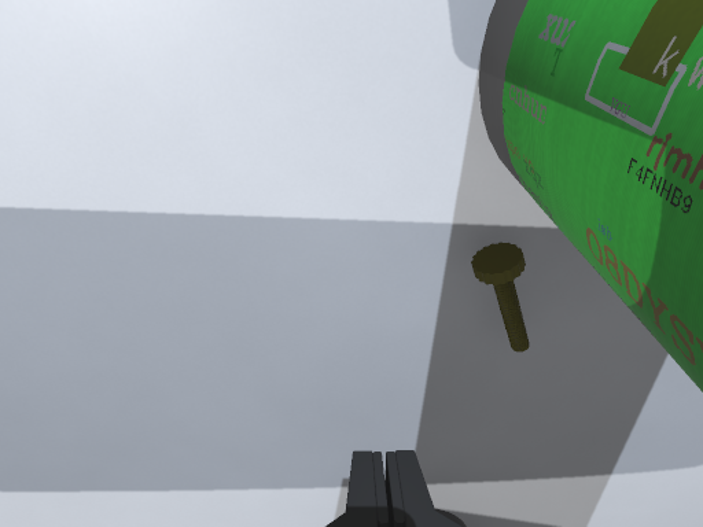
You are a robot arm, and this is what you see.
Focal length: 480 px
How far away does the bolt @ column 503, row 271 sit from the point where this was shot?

10.9 centimeters.

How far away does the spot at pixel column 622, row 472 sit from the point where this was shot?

17.6 centimeters.

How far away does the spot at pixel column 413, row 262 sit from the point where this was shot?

12.0 centimeters.

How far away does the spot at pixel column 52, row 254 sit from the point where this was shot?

11.2 centimeters.

